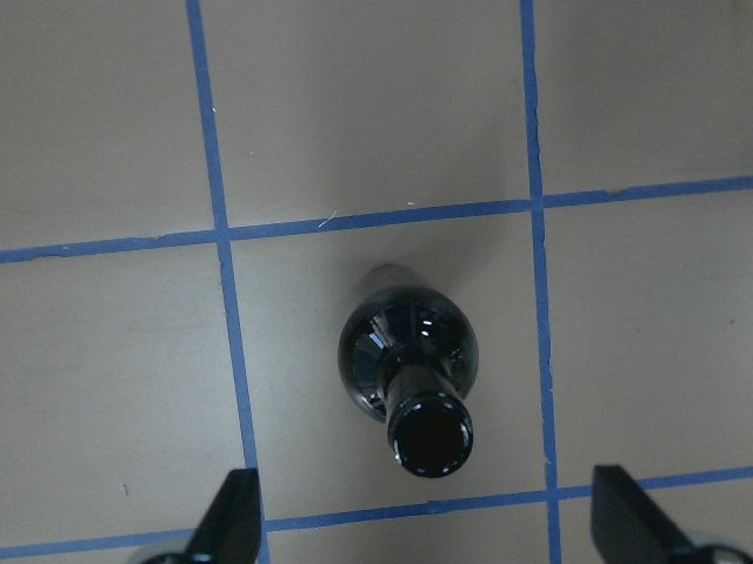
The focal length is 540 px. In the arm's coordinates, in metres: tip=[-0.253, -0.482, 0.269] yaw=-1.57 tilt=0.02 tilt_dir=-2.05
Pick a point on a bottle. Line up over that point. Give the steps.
Bottle: pixel (408, 351)
Going straight down, the gripper lands at: (415, 449)
Gap right in the image ~ 0.003 m
Gap up in the image ~ 0.017 m
Image right, in the arm's axes = (cos(yaw), sin(yaw)) = (cos(-1.57), sin(-1.57)) = (0.001, -1.000)
Image up, in the arm's axes = (-sin(yaw), cos(yaw)) = (1.000, 0.001)
Move = gap right * image right + gap up * image up = 0.003 * (0.001, -1.000) + 0.017 * (1.000, 0.001) = (0.017, -0.003) m
New position = tip + move = (-0.253, -0.482) + (0.017, -0.003) = (-0.236, -0.485) m
Length of the move = sqrt(0.017**2 + (-0.003)**2) = 0.017 m
Lined up before the move (within 0.02 m)? 0.017 < 0.02, so yes
